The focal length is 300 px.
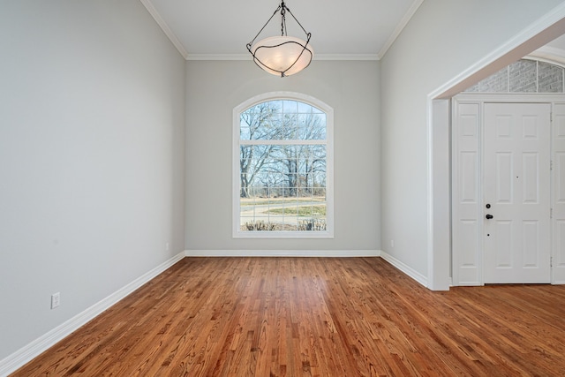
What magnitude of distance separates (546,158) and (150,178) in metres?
5.09

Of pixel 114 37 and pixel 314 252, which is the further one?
pixel 314 252

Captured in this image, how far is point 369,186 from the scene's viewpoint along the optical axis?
17.9 feet

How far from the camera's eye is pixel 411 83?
415 cm

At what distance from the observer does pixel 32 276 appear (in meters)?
2.14

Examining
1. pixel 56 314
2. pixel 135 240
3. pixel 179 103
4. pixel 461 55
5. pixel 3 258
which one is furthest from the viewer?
pixel 179 103

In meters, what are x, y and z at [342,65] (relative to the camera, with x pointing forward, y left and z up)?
(5.47, -1.10, 2.24)

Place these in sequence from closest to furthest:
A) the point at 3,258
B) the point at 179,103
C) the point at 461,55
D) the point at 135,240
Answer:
the point at 3,258 → the point at 461,55 → the point at 135,240 → the point at 179,103

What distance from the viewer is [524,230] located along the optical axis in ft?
12.3

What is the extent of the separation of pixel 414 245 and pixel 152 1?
4.71m

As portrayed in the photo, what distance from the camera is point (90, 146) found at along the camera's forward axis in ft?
9.13

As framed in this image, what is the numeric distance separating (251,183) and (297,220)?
1102 mm

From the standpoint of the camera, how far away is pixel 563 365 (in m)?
2.04

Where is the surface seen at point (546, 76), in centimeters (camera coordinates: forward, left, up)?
(379, -334, 142)

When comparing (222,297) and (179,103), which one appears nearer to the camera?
(222,297)

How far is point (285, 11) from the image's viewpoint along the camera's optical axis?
404 centimetres

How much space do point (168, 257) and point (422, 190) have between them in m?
3.81

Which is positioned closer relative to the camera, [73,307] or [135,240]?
[73,307]

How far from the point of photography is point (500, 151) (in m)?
3.74

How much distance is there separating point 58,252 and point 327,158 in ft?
13.9

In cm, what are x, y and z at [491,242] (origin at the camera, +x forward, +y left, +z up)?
(373, -260, -67)

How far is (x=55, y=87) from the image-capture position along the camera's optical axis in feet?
7.74

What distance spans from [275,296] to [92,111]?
264 centimetres
